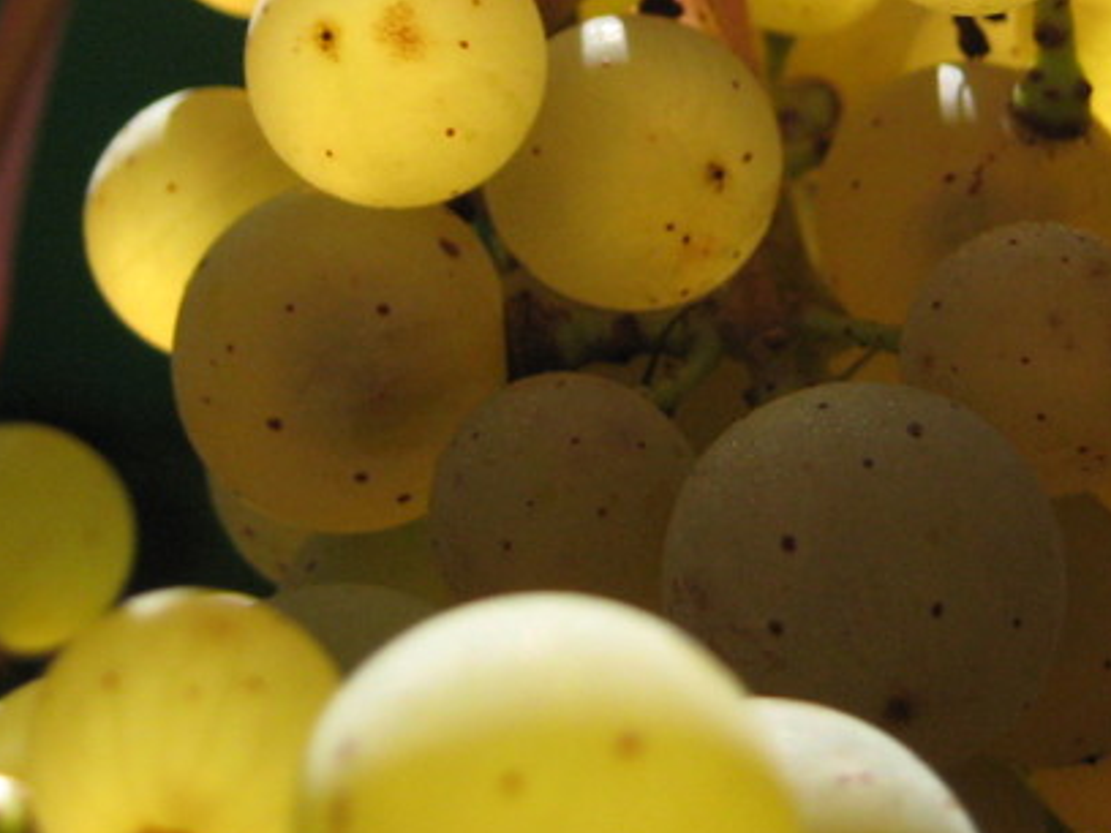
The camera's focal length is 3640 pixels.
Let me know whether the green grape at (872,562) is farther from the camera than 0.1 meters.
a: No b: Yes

b

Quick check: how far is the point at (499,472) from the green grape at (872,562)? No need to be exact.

0.02 meters.

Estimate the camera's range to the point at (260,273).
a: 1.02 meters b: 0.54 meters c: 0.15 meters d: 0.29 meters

c

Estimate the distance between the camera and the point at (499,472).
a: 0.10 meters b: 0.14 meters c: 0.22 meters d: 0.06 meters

b

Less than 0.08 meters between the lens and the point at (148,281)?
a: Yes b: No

b

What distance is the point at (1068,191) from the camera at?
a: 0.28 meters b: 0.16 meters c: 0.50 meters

b

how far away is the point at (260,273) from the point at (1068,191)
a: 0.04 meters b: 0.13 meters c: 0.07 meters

a

